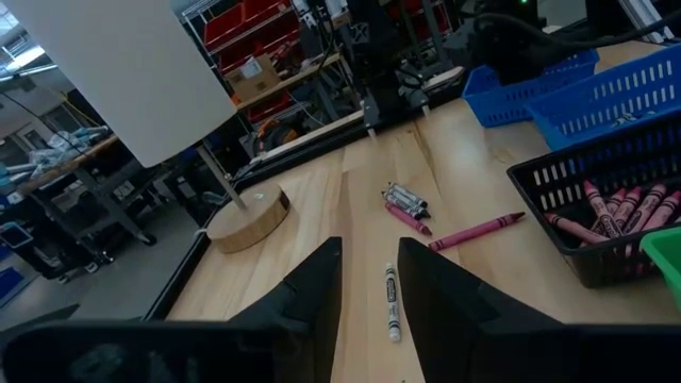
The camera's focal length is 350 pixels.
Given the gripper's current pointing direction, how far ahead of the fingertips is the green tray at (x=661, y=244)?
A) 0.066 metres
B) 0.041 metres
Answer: A) 0.066 metres
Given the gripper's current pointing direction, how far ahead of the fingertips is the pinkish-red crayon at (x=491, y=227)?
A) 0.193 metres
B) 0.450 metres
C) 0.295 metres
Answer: A) 0.193 metres
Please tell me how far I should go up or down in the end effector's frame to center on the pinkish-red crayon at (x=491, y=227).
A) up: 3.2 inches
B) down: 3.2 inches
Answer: B) down: 3.2 inches
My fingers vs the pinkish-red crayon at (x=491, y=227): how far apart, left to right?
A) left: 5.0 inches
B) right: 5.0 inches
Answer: B) right: 5.0 inches
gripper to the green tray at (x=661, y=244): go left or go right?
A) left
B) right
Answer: B) right
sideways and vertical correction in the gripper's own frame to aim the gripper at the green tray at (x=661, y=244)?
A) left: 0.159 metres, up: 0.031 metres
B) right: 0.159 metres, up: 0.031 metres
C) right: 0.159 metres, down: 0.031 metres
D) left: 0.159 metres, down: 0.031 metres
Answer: C) right: 0.159 metres, down: 0.031 metres
